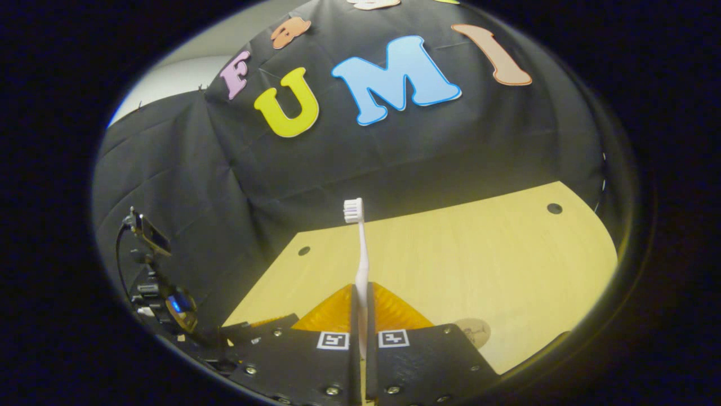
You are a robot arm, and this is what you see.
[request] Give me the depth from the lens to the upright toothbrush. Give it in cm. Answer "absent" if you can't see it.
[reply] 15 cm
